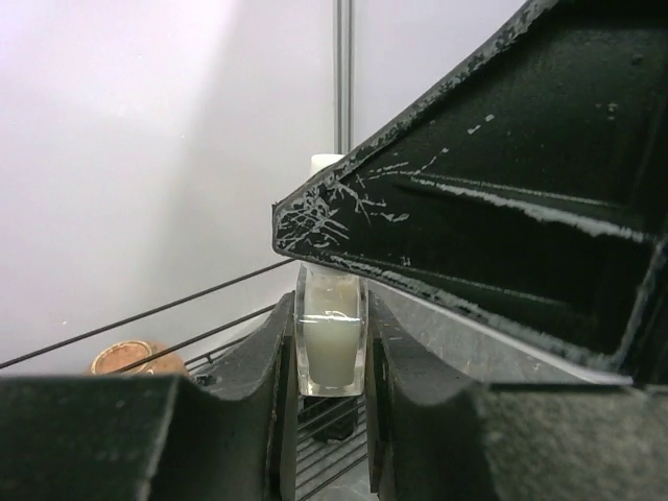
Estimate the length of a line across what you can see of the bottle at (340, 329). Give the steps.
Physical span ≈ 2.0 cm
Opposite edges: (295, 329), (366, 329)
Span in pixels = 366 − 295 = 71 px
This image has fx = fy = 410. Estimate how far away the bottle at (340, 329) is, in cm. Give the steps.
Distance = focal length × physical span ÷ span in pixels = 410 × 2.0 ÷ 71 = 11.5 cm
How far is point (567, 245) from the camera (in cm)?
7.7
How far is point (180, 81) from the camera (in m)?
0.56
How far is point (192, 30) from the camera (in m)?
0.56
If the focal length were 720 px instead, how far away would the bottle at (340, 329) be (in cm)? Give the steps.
Distance = focal length × physical span ÷ span in pixels = 720 × 2.0 ÷ 71 = 20.3 cm
